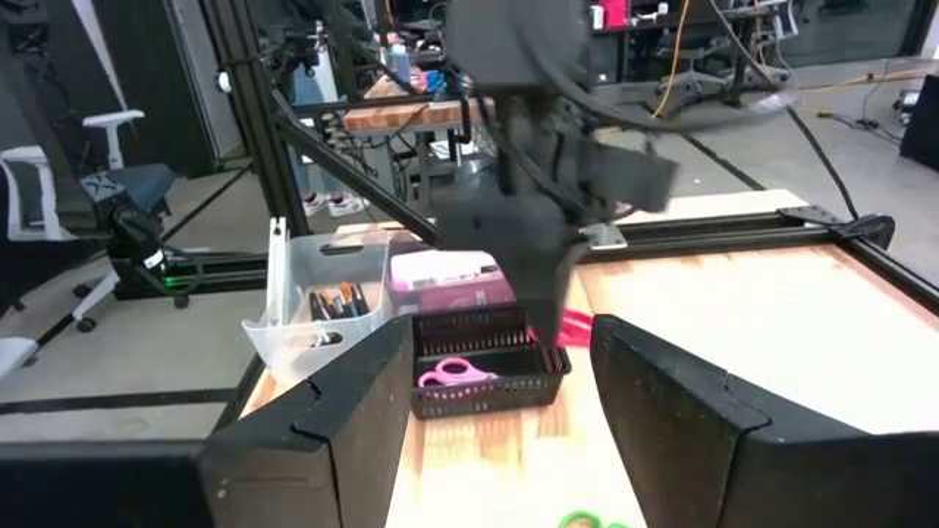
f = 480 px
Input: How far forward is the black slatted basket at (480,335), measured from the fingertips along where the gripper points? No need to be exact. Spell it out.
Output: thirty-five centimetres
